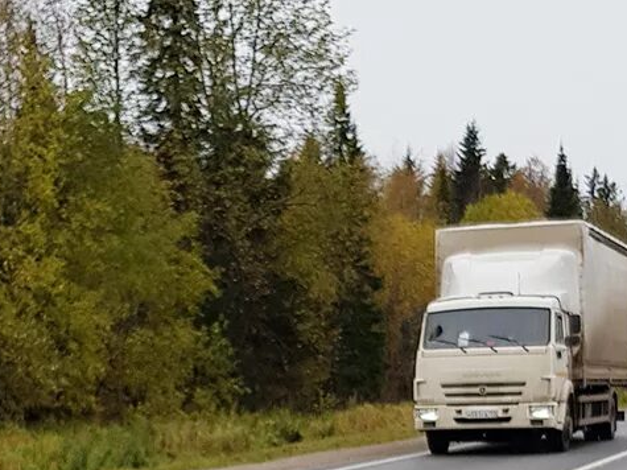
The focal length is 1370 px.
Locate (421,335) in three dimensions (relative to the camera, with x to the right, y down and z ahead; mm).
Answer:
(1970, 1836, 24931)

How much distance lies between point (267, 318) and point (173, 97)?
10793 millimetres

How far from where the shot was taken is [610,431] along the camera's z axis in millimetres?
29048

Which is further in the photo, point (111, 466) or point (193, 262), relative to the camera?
point (193, 262)

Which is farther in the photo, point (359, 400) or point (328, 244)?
point (359, 400)

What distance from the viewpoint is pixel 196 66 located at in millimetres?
44560

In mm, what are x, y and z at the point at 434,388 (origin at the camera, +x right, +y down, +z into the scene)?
(2132, 2698, 24070)

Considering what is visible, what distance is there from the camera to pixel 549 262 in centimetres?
2573

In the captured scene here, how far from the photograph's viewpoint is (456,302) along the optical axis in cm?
2488

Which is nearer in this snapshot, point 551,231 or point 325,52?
point 551,231

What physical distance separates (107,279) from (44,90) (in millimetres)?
6865

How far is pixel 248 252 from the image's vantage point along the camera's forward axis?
153 ft

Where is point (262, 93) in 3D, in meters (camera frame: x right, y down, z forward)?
(-1.69, -4.65, 44.77)

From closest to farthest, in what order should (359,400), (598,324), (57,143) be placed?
(598,324) → (57,143) → (359,400)

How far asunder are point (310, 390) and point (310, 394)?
16 cm

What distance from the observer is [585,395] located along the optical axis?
26.4 meters

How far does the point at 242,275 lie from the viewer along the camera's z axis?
47.5 meters

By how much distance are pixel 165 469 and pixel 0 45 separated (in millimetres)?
13367

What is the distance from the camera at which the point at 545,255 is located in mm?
25809

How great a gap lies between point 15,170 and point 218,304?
18.4 metres

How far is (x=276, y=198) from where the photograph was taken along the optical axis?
46.0 m

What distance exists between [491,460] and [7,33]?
15926mm

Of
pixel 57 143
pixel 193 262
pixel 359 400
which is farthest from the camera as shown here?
pixel 359 400
